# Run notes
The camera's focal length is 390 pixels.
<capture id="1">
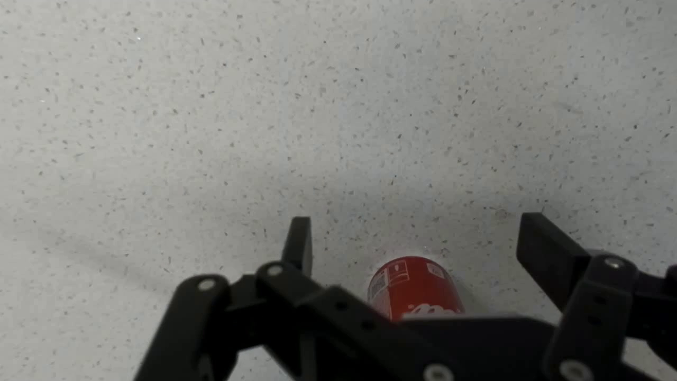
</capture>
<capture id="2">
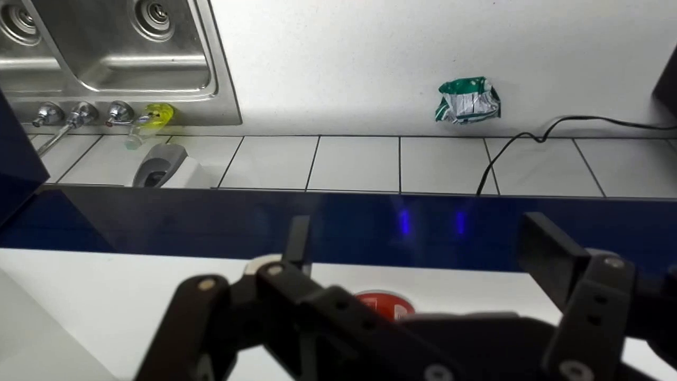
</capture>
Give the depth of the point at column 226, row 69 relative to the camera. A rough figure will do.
Roughly 35 in.
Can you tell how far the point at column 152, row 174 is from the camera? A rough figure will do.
That's 30 in.
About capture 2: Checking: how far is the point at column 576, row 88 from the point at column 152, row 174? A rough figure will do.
Best guess: 36 in.
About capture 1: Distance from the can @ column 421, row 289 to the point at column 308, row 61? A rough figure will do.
I get 6 in.
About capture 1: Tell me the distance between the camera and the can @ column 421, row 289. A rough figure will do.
Somewhere near 8 in.
